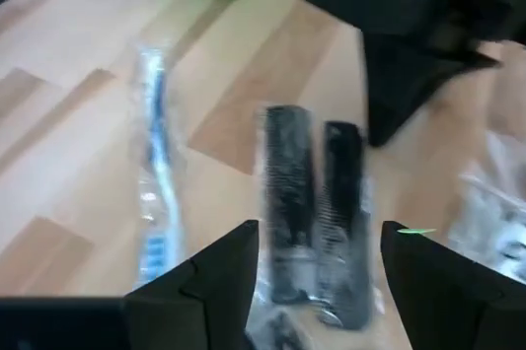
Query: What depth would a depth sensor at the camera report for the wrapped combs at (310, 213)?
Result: As far as I can tell, the wrapped combs at (310, 213) are 19.0 cm from the camera.
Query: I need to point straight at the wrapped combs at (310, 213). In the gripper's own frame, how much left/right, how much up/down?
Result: The in-plane displacement from the gripper axis to the wrapped combs at (310, 213) amounts to 0.1 cm to the right and 3.0 cm down.
